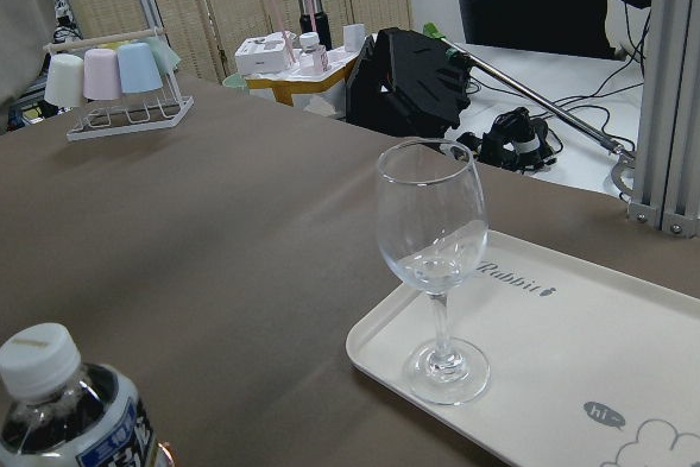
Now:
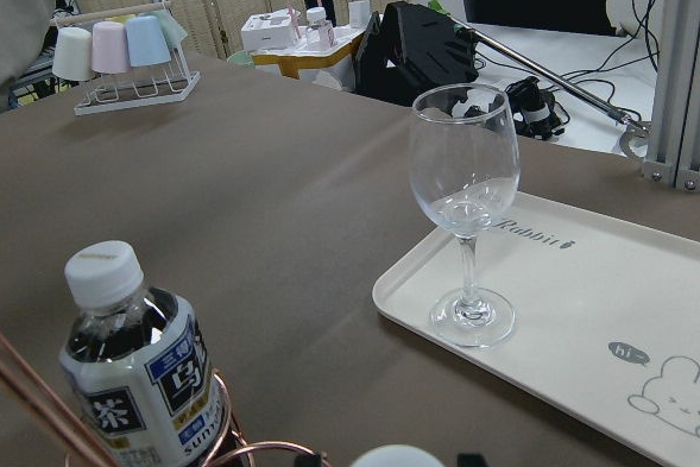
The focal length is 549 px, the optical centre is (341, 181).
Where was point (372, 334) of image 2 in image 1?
[344, 387]
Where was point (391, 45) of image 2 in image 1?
[383, 72]
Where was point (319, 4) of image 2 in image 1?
[313, 28]
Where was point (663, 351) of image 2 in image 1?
[640, 413]
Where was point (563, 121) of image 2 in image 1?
[555, 150]
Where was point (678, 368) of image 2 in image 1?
[654, 433]
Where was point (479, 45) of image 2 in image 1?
[473, 70]
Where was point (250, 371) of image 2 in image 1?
[217, 426]
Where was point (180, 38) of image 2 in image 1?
[173, 63]
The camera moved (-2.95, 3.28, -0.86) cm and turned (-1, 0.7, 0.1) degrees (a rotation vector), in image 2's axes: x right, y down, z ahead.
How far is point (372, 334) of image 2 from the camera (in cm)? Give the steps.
In image 1: (344, 387)
Lens distortion: small
With the camera's turn undone = (344, 387) rotated by (1, -0.7, -0.1) degrees = (338, 376)
Shift in y = 376 - 334 = 42 px
Pixels from centre = 376 - 181 = 195 px
Depth = (focal length · move down - pixels from centre · move ahead) / shift = (549 · 3.28 - 195 · (-0.86)) / 42 = (1800.72 - (-167.7)) / 42 = 1968.42 / 42 = 46.9 cm
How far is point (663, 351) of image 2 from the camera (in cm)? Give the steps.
In image 1: (640, 413)
Lens distortion: small
With the camera's turn undone = (640, 413) rotated by (1, -0.7, -0.1) degrees = (630, 400)
Shift in y = 400 - 351 = 49 px
Pixels from centre = 400 - 181 = 219 px
Depth = (focal length · move down - pixels from centre · move ahead) / shift = (549 · 3.28 - 219 · (-0.86)) / 49 = (1800.72 - (-188.34)) / 49 = 1989.06 / 49 = 40.6 cm
